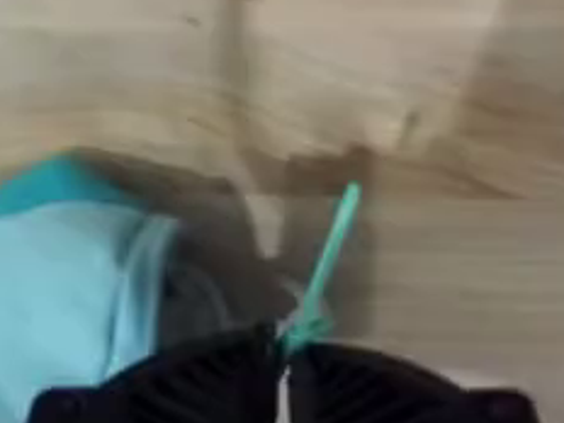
<question>How far from the camera would you say the surface at (x=159, y=110) is?</question>
<answer>The depth of the surface at (x=159, y=110) is 262 mm.</answer>
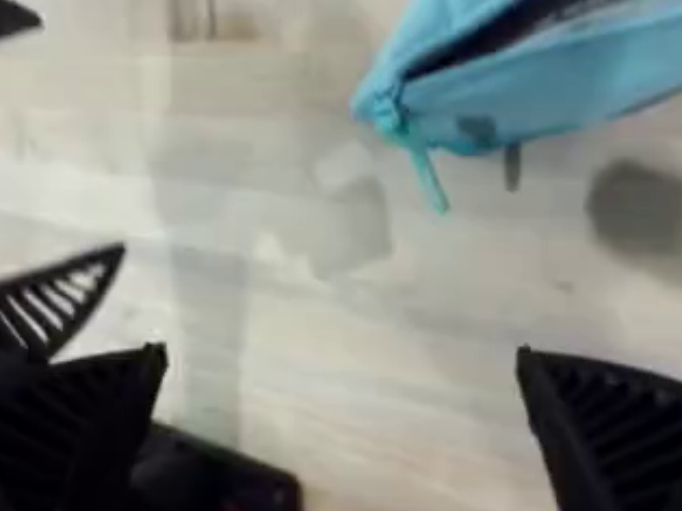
<question>How far from the camera would you say the surface at (x=334, y=289) is?</question>
<answer>The depth of the surface at (x=334, y=289) is 480 mm.</answer>
